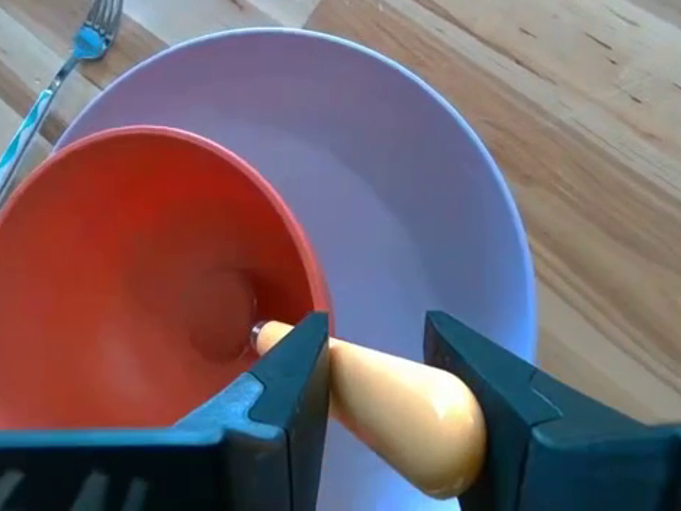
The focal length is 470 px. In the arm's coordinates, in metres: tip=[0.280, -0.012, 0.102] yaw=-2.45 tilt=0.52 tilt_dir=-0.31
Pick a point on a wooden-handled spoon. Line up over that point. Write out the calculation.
Wooden-handled spoon: at (405, 402)
Where the gripper would land: (382, 332)
Error right in the image: about 0.009 m
Error up in the image: about -0.009 m
Image right, in the arm's axes = (cos(yaw), sin(yaw)) = (cos(-2.45), sin(-2.45)) = (-0.770, -0.638)
Image up, in the arm's axes = (-sin(yaw), cos(yaw)) = (0.638, -0.770)
Move = error right * image right + error up * image up = 0.009 * (-0.770, -0.638) + (-0.009) * (0.638, -0.770) = (-0.013, 0.001) m
New position = tip + move = (0.280, -0.012) + (-0.013, 0.001) = (0.267, -0.011) m
Length of the move = sqrt((-0.013)^2 + 0.001^2) = 0.013 m
Lined up before moving (within 0.02 m)? 0.013 < 0.02, so yes
